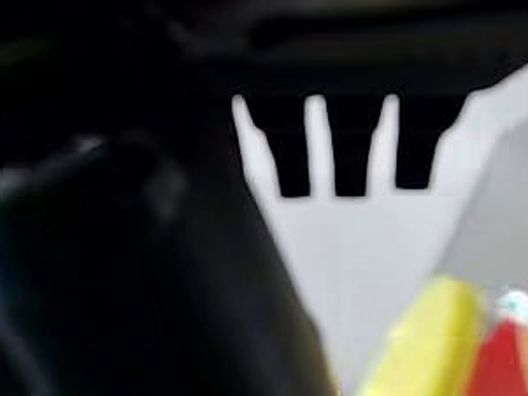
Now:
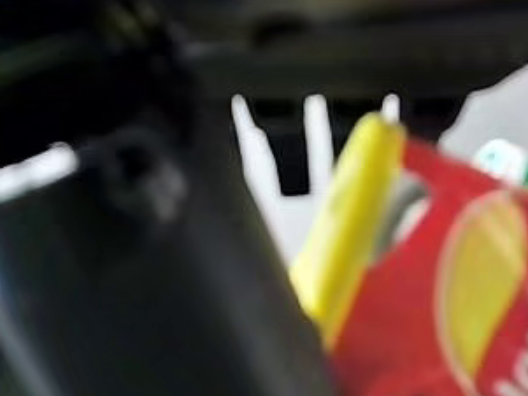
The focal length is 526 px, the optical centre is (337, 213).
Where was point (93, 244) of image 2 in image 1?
on the gripper
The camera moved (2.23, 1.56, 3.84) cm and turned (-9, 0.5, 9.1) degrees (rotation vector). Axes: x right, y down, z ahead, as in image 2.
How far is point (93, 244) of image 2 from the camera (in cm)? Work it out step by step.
Same point in image 1: it moves with the camera, so can't triangulate
Estimated depth ≈ 6.2 cm
